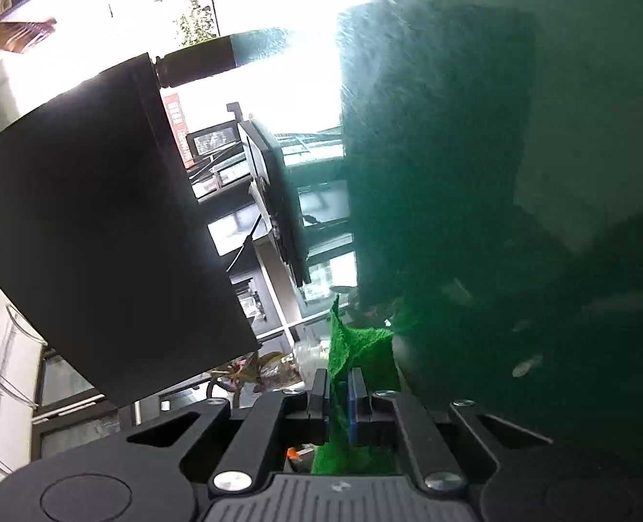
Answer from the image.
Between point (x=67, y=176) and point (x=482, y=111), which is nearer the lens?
point (x=482, y=111)
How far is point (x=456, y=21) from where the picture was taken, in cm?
7.4
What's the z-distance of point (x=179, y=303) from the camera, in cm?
51.5
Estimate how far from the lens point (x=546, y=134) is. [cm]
6.3
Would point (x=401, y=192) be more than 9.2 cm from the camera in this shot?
yes
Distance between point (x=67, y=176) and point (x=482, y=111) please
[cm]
43.0
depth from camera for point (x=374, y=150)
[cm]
15.3
